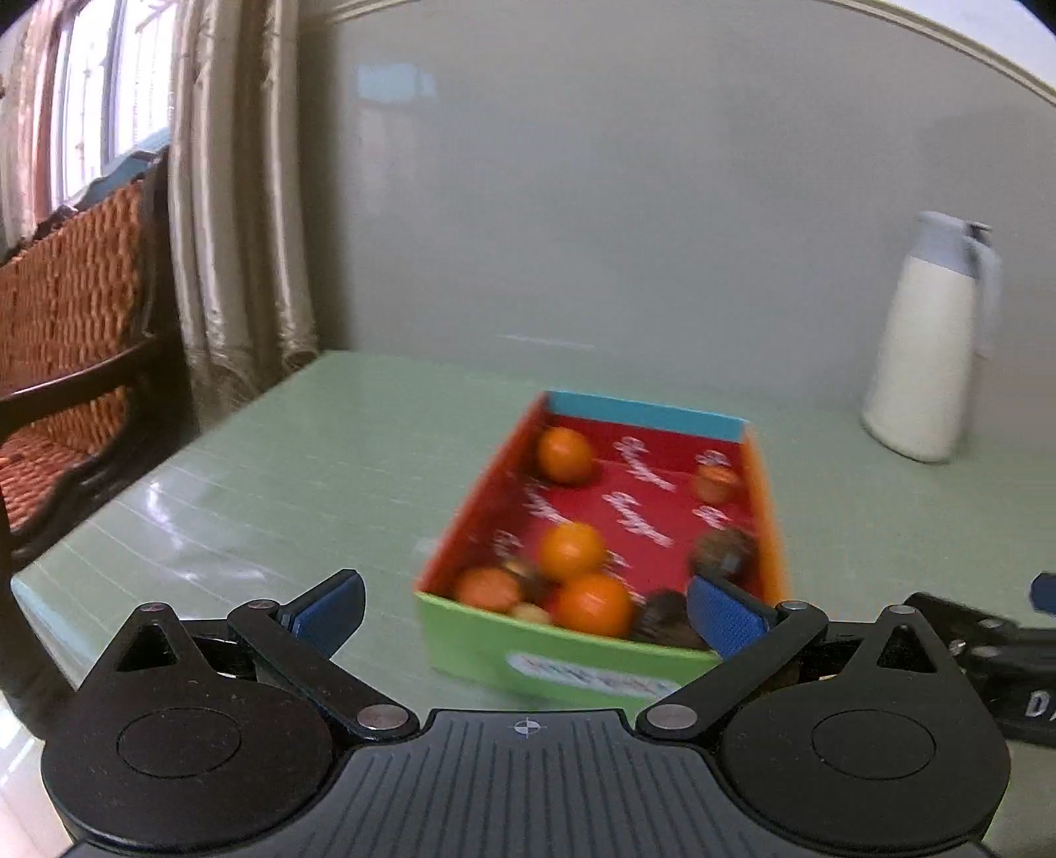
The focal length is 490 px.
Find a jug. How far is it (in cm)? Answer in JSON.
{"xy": [940, 320], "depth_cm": 33.4}
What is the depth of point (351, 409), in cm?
47.5
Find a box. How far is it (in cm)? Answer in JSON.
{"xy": [647, 513], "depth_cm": 33.6}
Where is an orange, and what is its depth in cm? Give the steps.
Position in the image: (569, 549)
Endpoints: (538, 560), (602, 541)
Size in pixels = sqrt((602 - 538)**2 + (560 - 541)**2) = 67 px
Physical size ~ 3.7 cm
Distance from the camera = focal length * physical size / size in pixels = 490 * 3.7 / 67 = 27.1 cm
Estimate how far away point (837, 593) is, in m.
0.263
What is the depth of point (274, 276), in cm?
58.8
